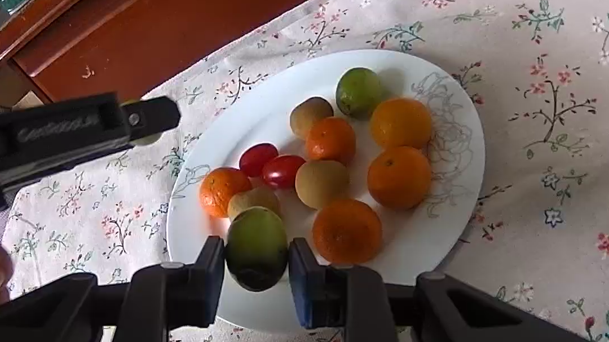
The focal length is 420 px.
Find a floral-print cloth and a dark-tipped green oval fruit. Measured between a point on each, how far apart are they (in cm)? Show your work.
Floral-print cloth: at (574, 30), depth ≈ 20.6 cm
Dark-tipped green oval fruit: at (257, 238), depth ≈ 14.0 cm
Offset across the image ≈ 23.2 cm
Depth offset = 20.6 − 14.0 = 6.6 cm
Total distance = √(offset across the image² + depth offset²) = √(23.2² + 6.6²) = 24.1 cm
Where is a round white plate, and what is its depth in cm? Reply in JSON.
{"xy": [420, 236], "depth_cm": 18.5}
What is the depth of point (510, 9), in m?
0.250
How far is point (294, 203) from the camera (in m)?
0.246
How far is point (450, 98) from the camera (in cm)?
22.4
